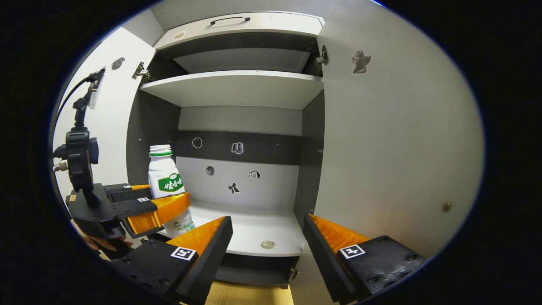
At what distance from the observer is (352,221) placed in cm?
13.6

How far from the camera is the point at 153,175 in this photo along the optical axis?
179mm

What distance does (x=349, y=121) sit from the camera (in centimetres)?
17.0

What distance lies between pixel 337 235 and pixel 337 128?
0.553 feet

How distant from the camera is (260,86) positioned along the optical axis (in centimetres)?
32.0

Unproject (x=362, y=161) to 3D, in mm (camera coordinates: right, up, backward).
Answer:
(103, -11, -141)

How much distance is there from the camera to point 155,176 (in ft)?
0.59

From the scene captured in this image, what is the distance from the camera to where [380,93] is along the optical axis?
0.336 ft

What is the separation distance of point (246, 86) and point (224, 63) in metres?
0.24

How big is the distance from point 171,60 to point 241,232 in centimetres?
68.7

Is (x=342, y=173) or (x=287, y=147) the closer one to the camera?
(x=342, y=173)

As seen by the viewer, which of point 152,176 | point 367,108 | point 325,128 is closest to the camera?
point 367,108

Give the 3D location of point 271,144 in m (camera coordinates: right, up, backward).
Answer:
(0.000, 0.031, -0.499)

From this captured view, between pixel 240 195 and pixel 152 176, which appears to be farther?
pixel 240 195

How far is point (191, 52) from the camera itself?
11.87 inches

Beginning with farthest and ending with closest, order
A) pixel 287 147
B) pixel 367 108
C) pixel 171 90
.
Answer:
pixel 287 147 → pixel 171 90 → pixel 367 108

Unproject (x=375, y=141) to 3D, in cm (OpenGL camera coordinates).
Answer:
(10.6, 1.3, -12.0)

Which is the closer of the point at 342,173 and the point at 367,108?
the point at 367,108

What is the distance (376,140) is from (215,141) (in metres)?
0.48

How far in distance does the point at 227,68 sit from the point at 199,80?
0.27m

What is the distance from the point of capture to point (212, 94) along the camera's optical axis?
0.37 metres

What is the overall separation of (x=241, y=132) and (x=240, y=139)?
29mm

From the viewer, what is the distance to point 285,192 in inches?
20.13
